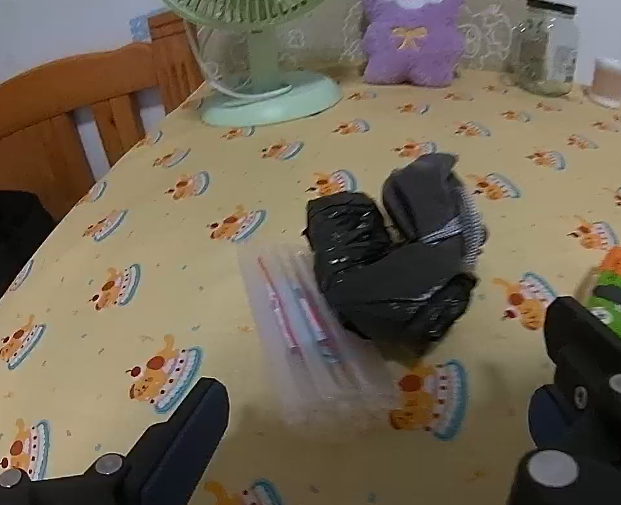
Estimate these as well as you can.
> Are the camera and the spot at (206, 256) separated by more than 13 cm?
yes
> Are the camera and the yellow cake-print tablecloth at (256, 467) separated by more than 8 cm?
yes
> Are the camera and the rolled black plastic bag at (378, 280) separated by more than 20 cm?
no
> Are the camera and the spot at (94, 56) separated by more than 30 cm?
yes
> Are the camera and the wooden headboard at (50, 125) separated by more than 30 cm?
yes
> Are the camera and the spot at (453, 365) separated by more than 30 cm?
no
